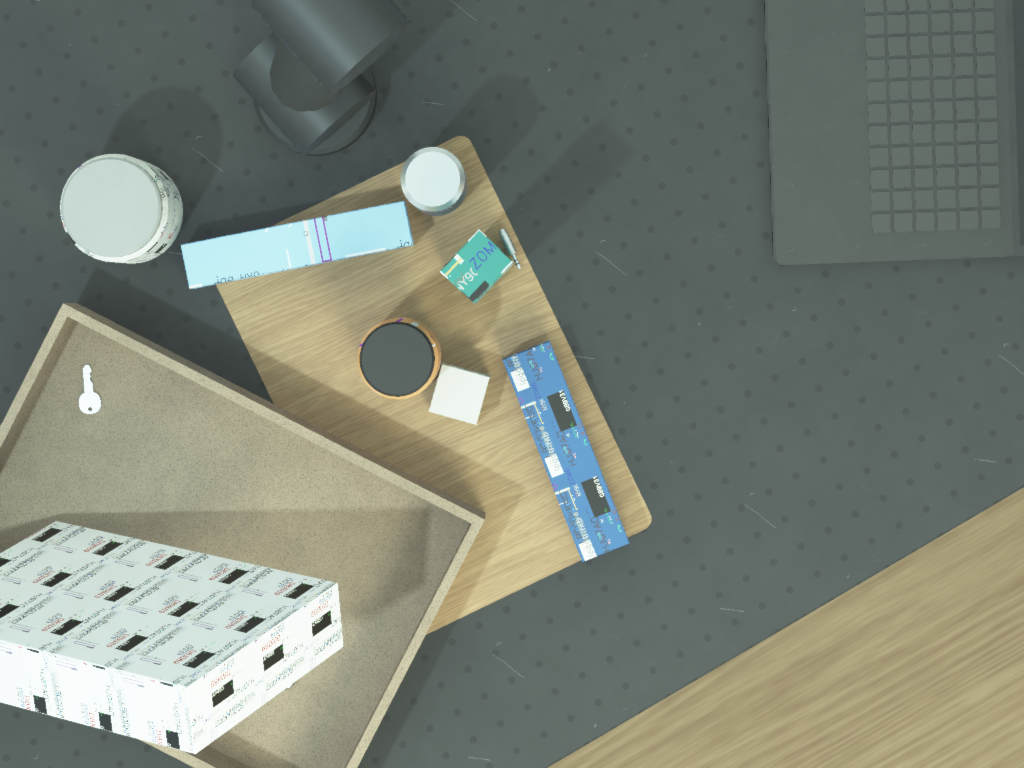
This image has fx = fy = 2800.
What's the depth of the box seen at (565, 451) in this frame? Measure in m. A rough figure will do.
=> 2.4 m.
Compute the depth of pixel (976, 237) in camera coordinates. Measure in m. A rough figure will do.
=> 2.4 m.
I need to know which of pixel (919, 723) and pixel (774, 235) is farther from the camera.
=> Pixel (919, 723).
What distance is pixel (129, 499) from the camera at? Measure in m. A rough figure will do.
=> 2.4 m.
distance camera the jar seen at (121, 209)
Measure in m. A rough figure will do.
=> 2.3 m.
Determine the distance from the jar seen at (121, 209) to pixel (246, 361). Measure in m. A rough figure will do.
=> 0.2 m.
Is distance camera to pixel (296, 410) smaller than 6 m?
=> Yes.
What's the camera depth reading for pixel (246, 361)? Measure in m. A rough figure will do.
=> 2.4 m.
